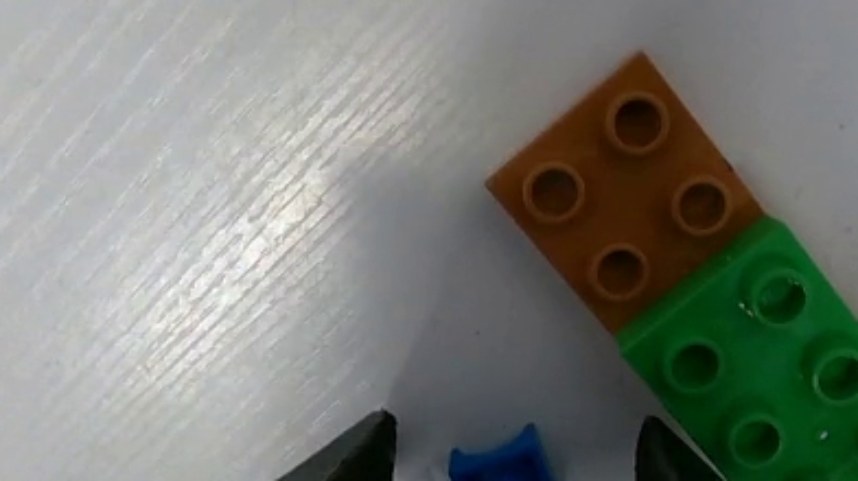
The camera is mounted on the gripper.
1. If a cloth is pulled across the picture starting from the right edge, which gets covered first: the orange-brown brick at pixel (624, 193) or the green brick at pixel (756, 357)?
the green brick
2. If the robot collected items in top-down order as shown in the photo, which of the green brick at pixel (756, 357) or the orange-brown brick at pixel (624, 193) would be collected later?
the green brick
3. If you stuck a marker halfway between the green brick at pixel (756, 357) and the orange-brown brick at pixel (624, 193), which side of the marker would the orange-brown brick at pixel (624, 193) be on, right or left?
left
